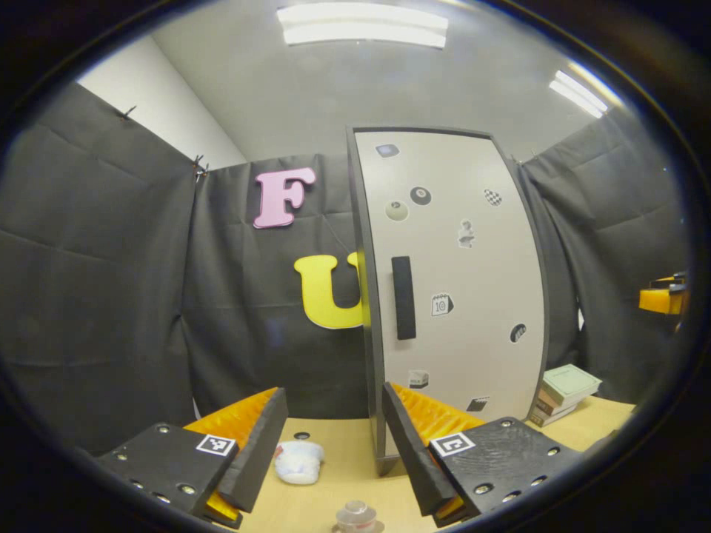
Depth estimate for the cabinet at (454, 296), please.
[A] 0.639 m [B] 0.383 m [C] 1.069 m
[B]
what is distance of the point at (428, 112) to the camera
[A] 1.143 m [B] 1.963 m
[B]
Is it the point at (308, 180) or the dark vertical handle at (404, 297) that's farther from the camera?
[A] the dark vertical handle at (404, 297) [B] the point at (308, 180)
[B]
Which of these is closer to the viewer: the point at (207, 188) or the point at (322, 360)?
[A] the point at (207, 188) [B] the point at (322, 360)
[B]
